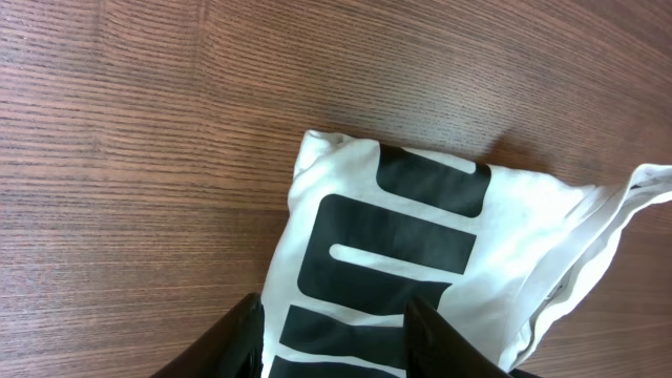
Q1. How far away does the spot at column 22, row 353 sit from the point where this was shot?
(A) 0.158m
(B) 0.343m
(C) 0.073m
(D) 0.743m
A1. (A)

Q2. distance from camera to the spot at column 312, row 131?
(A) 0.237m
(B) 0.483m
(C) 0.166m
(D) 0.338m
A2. (C)

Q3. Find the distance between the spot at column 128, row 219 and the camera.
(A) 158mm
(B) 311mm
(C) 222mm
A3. (A)

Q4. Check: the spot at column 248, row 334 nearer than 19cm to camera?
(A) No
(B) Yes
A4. (B)

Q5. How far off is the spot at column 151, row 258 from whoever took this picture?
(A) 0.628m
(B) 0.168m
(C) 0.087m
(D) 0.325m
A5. (B)

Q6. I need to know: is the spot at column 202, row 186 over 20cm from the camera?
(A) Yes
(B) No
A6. (B)

